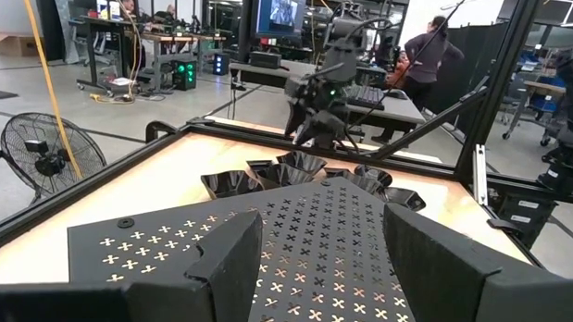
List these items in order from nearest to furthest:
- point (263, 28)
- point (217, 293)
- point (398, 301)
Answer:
1. point (217, 293)
2. point (398, 301)
3. point (263, 28)

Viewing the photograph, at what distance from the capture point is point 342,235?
0.222 metres

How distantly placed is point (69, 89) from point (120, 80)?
799 mm

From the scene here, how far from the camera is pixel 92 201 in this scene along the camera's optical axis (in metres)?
0.475

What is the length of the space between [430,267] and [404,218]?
0.017 meters

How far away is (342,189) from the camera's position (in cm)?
29.3

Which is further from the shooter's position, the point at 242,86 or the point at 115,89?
the point at 115,89

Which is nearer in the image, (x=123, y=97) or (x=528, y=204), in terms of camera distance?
(x=528, y=204)

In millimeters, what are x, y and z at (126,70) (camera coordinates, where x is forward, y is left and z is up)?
(4330, 2302, 1299)

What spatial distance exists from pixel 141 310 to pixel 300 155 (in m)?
0.704

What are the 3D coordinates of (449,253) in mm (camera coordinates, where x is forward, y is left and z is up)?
(66, -37, -21)

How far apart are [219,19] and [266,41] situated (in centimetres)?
431.2

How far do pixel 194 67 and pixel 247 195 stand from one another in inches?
204.70

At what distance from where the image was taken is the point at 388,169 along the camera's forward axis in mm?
787

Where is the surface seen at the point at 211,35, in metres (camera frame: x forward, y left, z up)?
(4.886, 1.217, 2.041)

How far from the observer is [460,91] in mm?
3552

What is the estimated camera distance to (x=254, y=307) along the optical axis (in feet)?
0.505

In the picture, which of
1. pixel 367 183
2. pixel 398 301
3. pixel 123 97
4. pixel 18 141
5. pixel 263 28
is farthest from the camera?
pixel 123 97

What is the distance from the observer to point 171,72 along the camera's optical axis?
4865 millimetres

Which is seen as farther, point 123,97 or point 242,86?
point 123,97

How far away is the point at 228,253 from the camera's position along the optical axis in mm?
70

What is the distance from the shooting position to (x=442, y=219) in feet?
1.884

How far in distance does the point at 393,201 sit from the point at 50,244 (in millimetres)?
564
